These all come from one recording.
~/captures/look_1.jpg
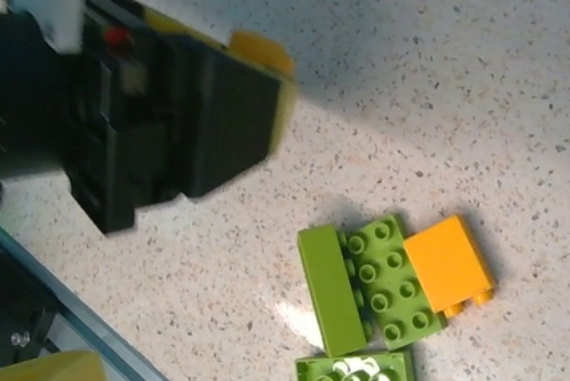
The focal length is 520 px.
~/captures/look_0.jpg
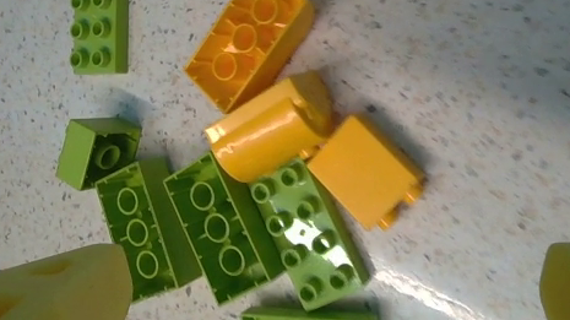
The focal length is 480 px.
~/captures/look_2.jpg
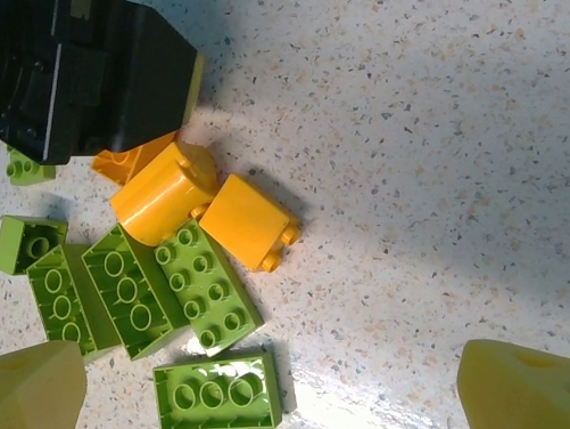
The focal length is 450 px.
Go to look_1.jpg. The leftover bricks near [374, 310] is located 17.7 cm from the end effector's fingertips.
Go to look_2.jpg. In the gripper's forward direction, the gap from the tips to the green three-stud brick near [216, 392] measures 8.4 cm.
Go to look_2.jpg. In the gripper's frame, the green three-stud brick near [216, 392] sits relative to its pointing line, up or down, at 10.9 cm down.
